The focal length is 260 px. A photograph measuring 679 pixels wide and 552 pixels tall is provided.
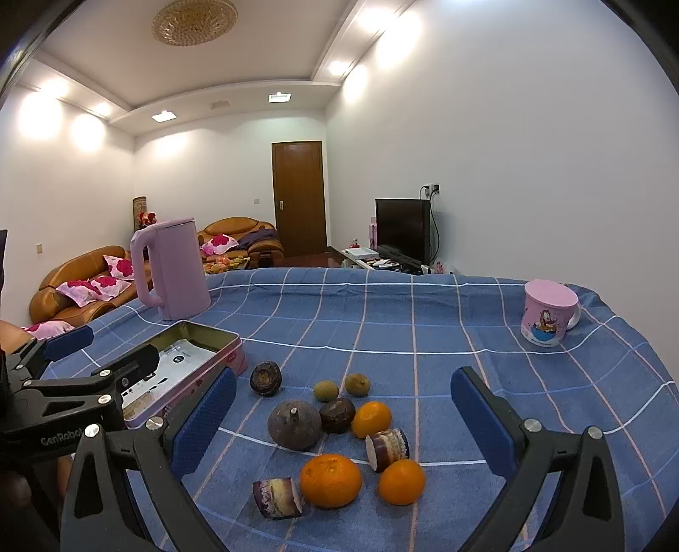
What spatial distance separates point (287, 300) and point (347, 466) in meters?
0.401

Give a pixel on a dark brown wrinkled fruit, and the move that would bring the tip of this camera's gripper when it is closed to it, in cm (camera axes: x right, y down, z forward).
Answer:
(338, 415), offset (-0.5, 8.0, 9.8)

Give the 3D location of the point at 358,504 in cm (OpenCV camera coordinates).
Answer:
(1.3, 16.6, 15.4)

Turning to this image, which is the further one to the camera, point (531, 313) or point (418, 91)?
point (418, 91)

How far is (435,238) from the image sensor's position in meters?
1.730

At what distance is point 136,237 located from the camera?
387 mm

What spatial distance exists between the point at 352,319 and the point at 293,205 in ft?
13.819

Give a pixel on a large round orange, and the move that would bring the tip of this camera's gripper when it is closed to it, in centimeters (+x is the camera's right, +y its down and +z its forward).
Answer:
(331, 480), offset (-0.9, 9.8, 2.3)

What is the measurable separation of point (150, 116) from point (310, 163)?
2998mm

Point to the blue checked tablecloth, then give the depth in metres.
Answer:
[425, 323], 0.438 metres

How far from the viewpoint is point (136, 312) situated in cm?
48.2

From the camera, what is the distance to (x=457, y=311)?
44.6cm

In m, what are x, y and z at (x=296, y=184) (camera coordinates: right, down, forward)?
(-0.797, -1.863, 4.196)

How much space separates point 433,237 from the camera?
5.687 ft

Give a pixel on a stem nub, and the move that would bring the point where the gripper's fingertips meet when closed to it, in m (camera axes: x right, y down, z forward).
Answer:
[293,410], offset (-0.041, 0.059, 0.063)

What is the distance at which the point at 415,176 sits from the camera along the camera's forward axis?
6.015 feet

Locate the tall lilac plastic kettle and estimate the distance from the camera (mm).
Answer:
(172, 268), 469 mm

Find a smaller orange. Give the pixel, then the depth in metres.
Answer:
[401,482], 0.149 metres

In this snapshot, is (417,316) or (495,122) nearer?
(417,316)

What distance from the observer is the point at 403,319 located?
45.4 centimetres

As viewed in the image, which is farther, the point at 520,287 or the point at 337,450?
the point at 520,287

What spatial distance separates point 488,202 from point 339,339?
1249 millimetres

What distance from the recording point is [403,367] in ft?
1.074
